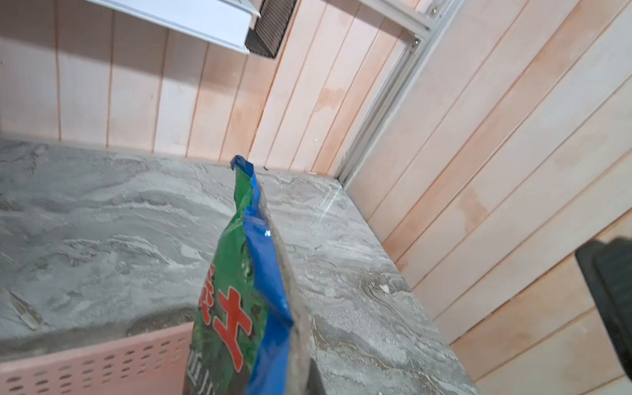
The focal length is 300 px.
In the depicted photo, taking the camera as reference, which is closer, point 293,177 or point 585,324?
point 585,324

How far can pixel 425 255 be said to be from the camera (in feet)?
2.150

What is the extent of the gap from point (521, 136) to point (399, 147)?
0.236 m

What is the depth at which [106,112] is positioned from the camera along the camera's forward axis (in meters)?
0.469

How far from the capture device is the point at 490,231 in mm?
562

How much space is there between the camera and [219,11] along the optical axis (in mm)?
323

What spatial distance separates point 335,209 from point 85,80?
50.6cm

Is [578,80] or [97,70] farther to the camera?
[578,80]

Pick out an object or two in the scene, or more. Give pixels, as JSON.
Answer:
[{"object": "bag", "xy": [245, 319]}]

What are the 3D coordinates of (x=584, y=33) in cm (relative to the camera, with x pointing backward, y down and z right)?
(-47.8, -22.9, 39.7)

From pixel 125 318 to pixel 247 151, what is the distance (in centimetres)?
40.3

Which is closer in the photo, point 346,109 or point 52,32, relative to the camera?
point 52,32

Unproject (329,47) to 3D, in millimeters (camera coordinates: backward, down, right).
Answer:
(-587, -274, 25)

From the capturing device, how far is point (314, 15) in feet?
1.761

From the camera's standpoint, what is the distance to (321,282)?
0.502 metres

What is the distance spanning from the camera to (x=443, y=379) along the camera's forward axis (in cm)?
47.9

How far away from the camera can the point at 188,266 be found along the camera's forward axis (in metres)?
0.404

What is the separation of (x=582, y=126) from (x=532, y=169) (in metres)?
0.081
